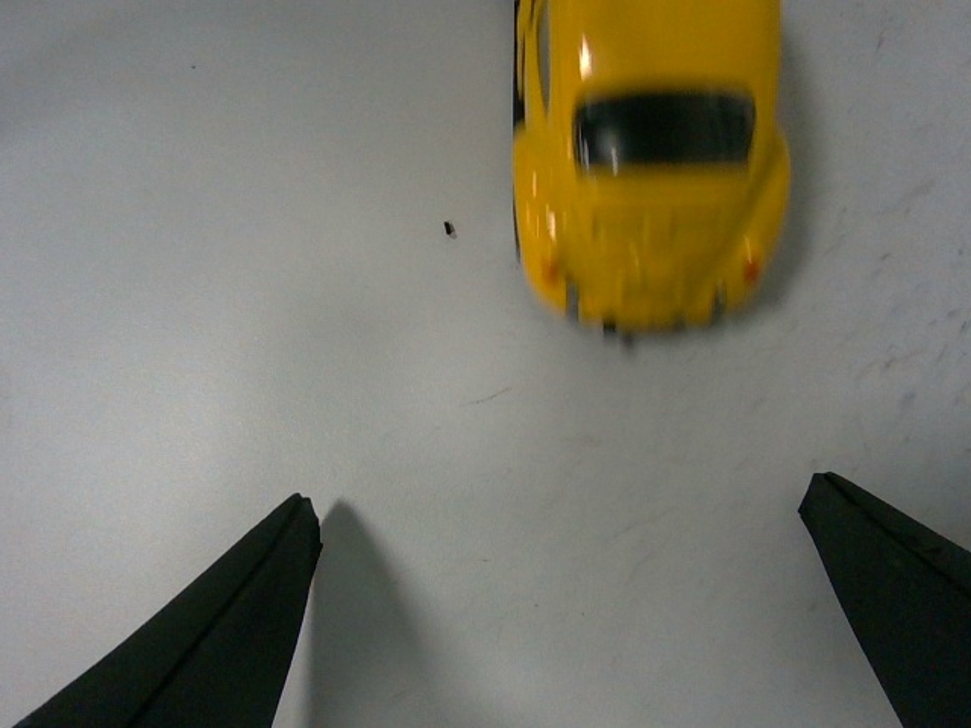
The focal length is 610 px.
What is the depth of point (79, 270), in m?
0.121
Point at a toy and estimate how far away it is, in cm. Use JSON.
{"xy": [653, 152], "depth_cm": 8.6}
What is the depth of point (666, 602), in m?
0.101
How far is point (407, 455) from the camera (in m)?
0.107
